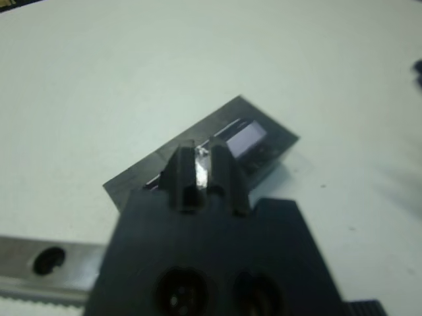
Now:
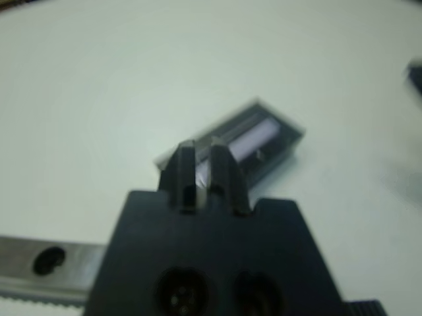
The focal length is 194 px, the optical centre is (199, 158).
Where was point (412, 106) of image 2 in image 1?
[419, 102]
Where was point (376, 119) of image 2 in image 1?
[380, 118]
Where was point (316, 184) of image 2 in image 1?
[312, 197]
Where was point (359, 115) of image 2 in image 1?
[361, 114]
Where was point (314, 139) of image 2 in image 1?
[310, 143]
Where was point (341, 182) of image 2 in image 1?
[342, 193]
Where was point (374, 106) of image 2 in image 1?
[377, 103]
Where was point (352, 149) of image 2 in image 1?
[353, 154]
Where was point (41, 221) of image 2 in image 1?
out of view
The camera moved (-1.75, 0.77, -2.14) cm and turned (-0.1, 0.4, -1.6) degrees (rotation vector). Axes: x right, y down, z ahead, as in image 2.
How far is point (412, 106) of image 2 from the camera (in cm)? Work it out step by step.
Same point in image 1: (419, 102)
Lens distortion: too large to triangulate
Depth by eye ≈ 21.0 cm
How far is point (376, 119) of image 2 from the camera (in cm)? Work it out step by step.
Same point in image 1: (380, 118)
Lens distortion: small
Corrected for the turn = (380, 118) rotated by (0.1, -0.4, 1.6) degrees = (379, 123)
Disparity in y = 123 − 119 = 4 px, too small to triangulate
Depth by eye ≈ 19.7 cm
